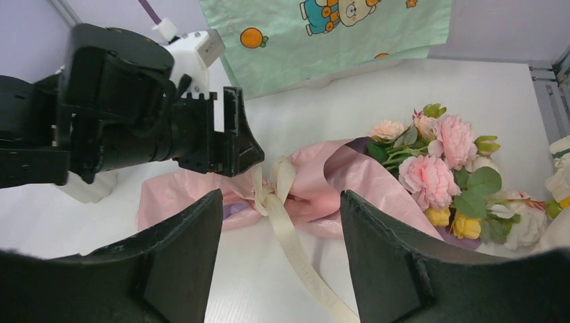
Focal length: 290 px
**Does the camera see point (138, 43) from a shorter distance than the cream ribbon? (Y/N)**
Y.

